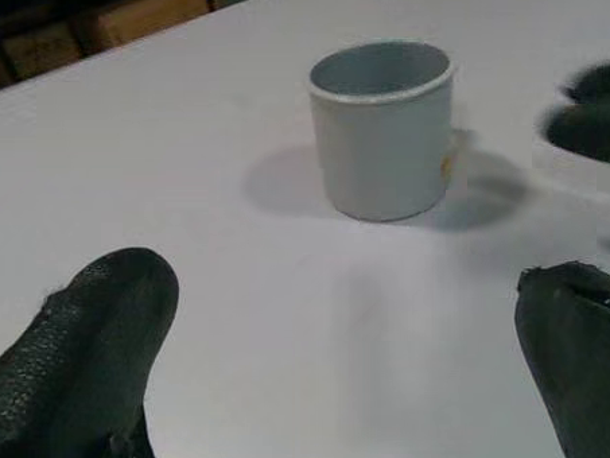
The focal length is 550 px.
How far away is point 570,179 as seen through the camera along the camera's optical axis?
314 millimetres

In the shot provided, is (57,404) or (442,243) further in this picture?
(442,243)

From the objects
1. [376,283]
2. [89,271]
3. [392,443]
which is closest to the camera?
[89,271]

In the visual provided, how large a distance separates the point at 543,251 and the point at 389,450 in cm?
13.3

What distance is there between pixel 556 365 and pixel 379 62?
0.268 m

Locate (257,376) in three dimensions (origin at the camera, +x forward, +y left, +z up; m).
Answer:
(0.241, 0.021, -0.065)

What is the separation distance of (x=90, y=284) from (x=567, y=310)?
0.073 metres

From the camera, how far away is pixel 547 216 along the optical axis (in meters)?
0.294

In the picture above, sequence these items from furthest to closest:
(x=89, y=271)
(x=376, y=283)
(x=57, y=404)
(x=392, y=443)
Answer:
1. (x=376, y=283)
2. (x=392, y=443)
3. (x=89, y=271)
4. (x=57, y=404)

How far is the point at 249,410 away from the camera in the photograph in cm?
22.9

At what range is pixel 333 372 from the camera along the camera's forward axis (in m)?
0.237

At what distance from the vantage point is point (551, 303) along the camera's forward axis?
0.090m

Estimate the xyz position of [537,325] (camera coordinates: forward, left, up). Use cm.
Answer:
(9.3, -4.0, -1.6)

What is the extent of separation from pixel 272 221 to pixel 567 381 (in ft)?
0.833

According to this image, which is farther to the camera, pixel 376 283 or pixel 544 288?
pixel 376 283

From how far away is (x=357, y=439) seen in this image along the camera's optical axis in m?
0.211

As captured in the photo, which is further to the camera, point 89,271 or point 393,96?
point 393,96

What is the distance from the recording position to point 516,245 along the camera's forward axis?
28.0 centimetres

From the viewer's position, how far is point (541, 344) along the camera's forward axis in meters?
0.092

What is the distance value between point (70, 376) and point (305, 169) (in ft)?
1.016

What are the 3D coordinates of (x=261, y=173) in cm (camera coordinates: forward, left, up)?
(37.3, 2.9, 3.8)

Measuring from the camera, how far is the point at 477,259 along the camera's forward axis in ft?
0.912
